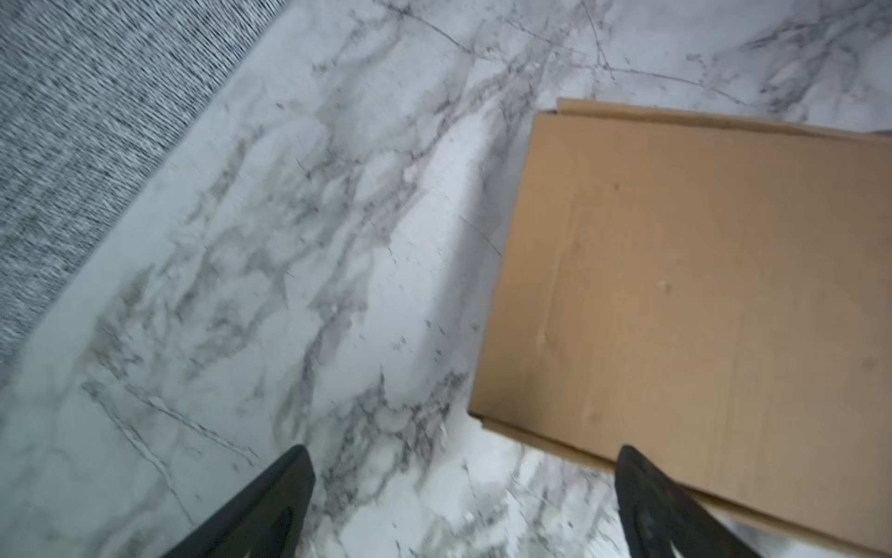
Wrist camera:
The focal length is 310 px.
<question>How far off are the gripper fingertips from the cardboard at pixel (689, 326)? In millimetres, please. A rough figure will do. Just the number.</question>
<answer>102</answer>
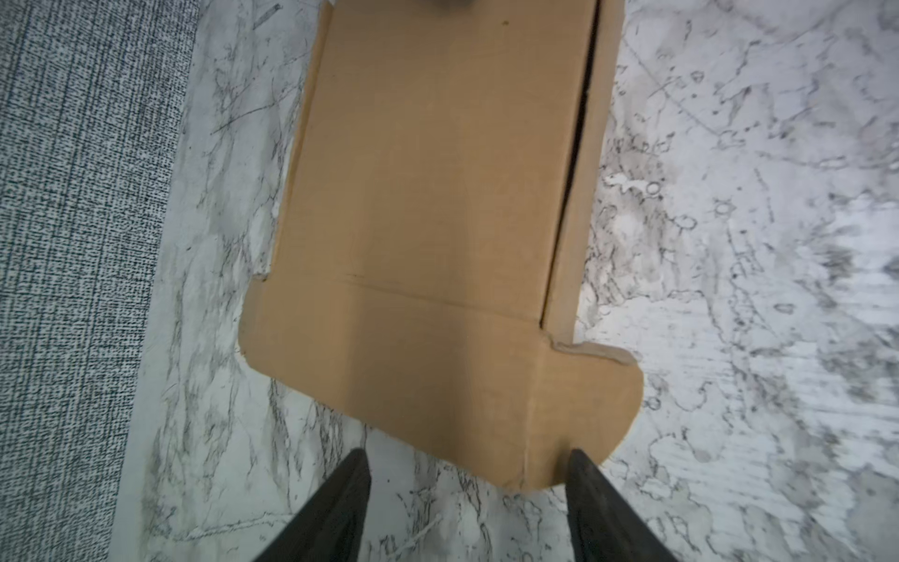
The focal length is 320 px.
<question>How far off are the gripper fingertips from the cardboard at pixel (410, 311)? In millimetres, please. A rough figure will do. Just the number.</question>
<answer>49</answer>
